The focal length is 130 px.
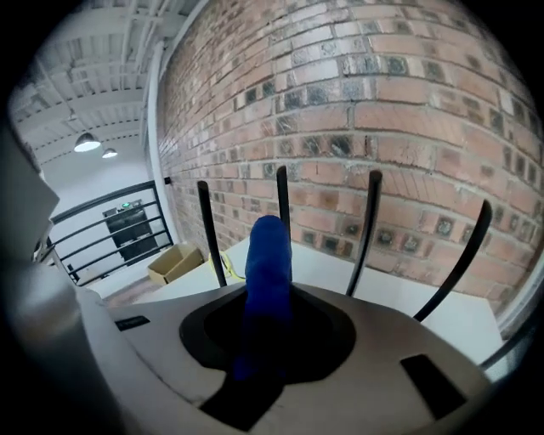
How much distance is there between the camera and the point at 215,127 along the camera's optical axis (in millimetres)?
462

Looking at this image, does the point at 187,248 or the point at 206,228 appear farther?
the point at 187,248

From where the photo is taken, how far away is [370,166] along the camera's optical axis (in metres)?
0.21

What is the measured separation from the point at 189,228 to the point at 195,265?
38.7cm

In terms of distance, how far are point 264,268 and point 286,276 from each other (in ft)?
0.05

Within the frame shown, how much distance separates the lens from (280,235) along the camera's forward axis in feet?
0.34

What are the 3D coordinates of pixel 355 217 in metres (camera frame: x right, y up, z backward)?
(0.194, -0.001, -0.265)

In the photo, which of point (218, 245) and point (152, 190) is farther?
point (152, 190)

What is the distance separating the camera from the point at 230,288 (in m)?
0.09

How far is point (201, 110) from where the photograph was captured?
49.0 cm

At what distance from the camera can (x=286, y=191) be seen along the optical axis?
13.3cm

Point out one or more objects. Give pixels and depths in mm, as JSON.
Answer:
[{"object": "cloth", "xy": [268, 255], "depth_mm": 92}]

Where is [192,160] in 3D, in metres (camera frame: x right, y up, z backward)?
(-0.490, 0.356, -0.687)

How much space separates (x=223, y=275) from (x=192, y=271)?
0.22m

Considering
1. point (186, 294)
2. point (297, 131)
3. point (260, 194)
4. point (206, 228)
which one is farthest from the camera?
point (260, 194)

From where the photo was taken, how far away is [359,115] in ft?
0.61

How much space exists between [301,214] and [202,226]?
806 mm

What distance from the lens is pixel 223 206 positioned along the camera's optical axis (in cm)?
60.3
